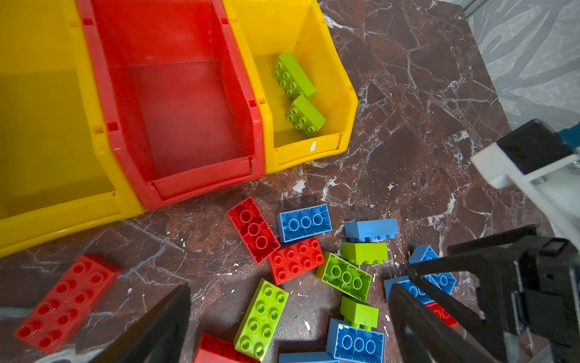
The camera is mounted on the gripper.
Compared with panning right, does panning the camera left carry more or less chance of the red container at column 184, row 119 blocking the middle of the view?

More.

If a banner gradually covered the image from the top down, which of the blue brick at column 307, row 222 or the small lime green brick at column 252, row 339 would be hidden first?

The blue brick.

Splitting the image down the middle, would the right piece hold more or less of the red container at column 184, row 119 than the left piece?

Less.

